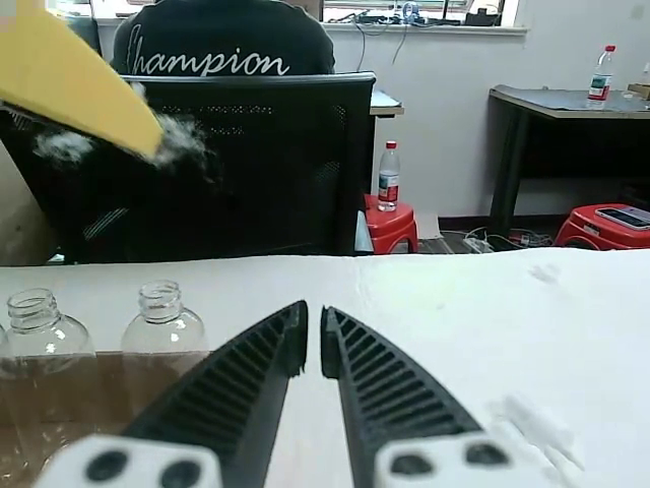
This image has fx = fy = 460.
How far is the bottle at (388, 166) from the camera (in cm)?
145.3
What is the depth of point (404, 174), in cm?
223.8
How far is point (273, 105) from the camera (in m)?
0.517
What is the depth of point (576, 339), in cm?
37.3
